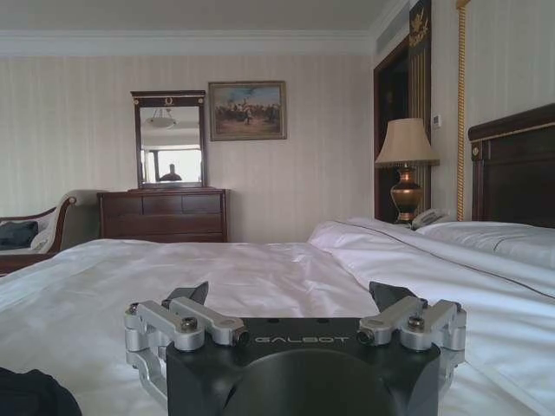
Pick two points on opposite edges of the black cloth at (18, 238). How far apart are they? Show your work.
True span: about 22.4 cm
Edge pixels: (18, 223), (19, 248)
Span in the image = sqrt((19 - 18)^2 + (248 - 223)^2) = 25 px
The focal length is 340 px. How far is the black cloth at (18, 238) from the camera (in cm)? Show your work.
Distance from the camera = focal length * true span / span in the image = 340 * 22.4 / 25 = 304.6 cm
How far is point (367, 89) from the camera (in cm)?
357.6
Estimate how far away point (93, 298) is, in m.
0.792
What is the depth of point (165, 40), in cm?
342.7
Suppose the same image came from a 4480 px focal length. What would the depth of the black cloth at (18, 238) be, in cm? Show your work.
Distance from the camera = focal length * true span / span in the image = 4480 * 22.4 / 25 = 4014.1 cm
